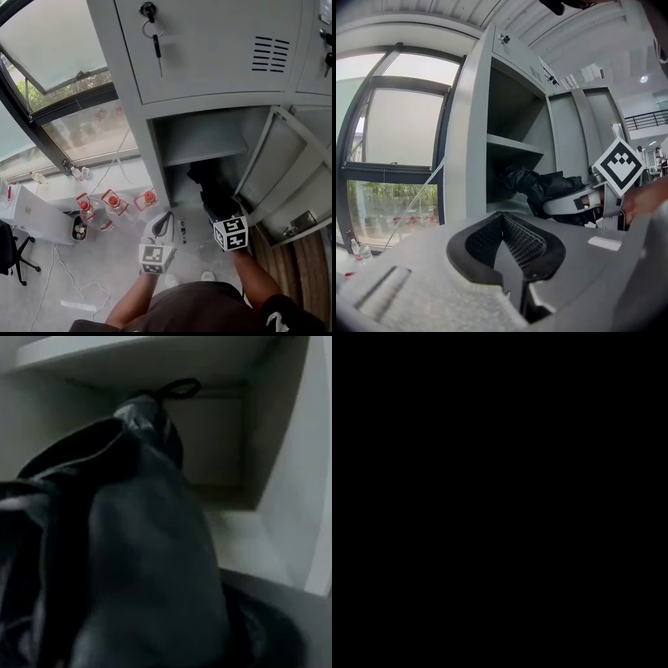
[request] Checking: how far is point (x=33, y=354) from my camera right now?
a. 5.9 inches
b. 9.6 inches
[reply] a. 5.9 inches
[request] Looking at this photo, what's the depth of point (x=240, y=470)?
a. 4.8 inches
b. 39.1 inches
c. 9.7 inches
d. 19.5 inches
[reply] d. 19.5 inches
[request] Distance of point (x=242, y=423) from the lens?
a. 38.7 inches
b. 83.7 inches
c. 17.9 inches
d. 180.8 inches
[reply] c. 17.9 inches
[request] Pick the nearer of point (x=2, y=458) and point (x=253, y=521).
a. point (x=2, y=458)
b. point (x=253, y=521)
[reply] a. point (x=2, y=458)
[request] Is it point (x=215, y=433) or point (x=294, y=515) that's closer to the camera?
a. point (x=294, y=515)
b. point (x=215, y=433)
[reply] a. point (x=294, y=515)
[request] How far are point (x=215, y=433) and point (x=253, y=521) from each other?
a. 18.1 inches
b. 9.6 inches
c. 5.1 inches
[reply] b. 9.6 inches
